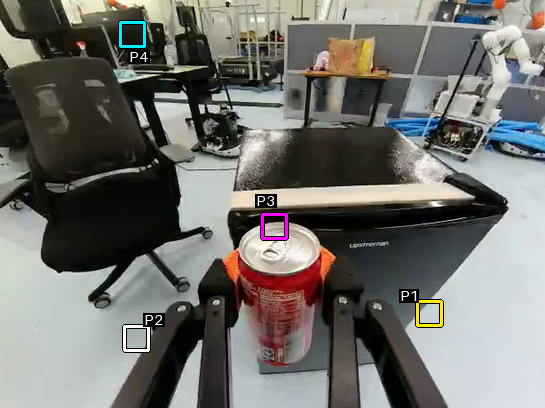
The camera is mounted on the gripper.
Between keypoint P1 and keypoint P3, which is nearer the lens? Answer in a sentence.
The nearer one is keypoint P3.

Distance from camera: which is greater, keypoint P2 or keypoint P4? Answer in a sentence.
Keypoint P4 sits farther back.

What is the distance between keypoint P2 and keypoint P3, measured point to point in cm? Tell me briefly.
About 110.3 centimetres apart.

